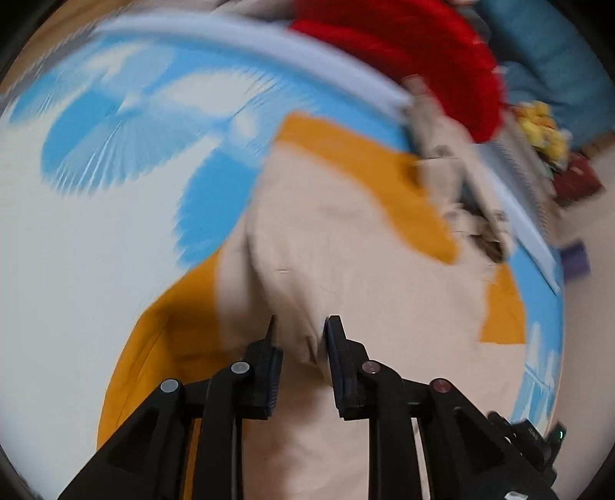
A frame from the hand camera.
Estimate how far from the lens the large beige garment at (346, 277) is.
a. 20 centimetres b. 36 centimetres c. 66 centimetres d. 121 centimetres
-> a
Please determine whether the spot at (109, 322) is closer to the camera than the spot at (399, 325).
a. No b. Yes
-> b
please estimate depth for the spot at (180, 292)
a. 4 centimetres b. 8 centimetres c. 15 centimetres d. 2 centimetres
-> c
